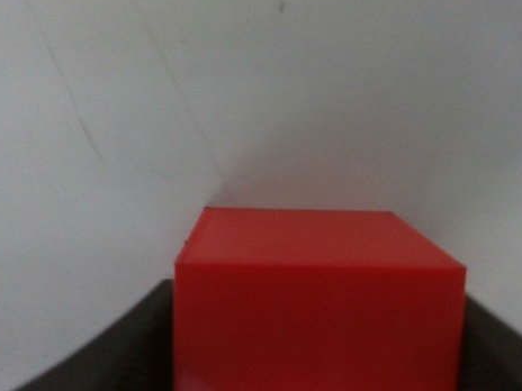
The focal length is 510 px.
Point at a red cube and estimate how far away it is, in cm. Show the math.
Pixel: (320, 296)
Endpoints: (174, 299), (464, 299)
Size in the image = 464 - 174 = 290 px
Actual size ≈ 5.2 cm
Distance = focal length × actual size / size in the image = 510 × 5.2 / 290 = 9.1 cm
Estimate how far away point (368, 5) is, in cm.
12.6
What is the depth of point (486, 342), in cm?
8.8
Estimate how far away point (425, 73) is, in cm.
13.0
